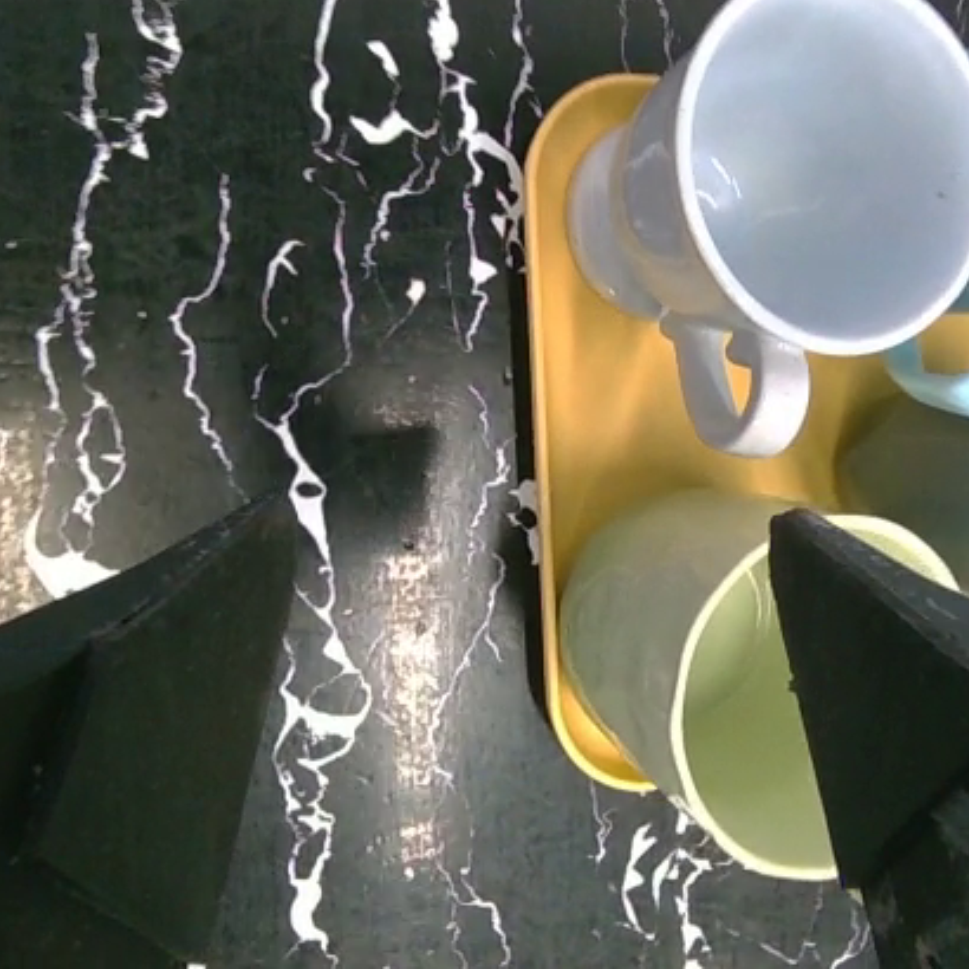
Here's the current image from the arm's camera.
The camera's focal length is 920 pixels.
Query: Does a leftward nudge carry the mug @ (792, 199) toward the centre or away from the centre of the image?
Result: toward the centre
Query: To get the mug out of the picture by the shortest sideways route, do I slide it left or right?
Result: right
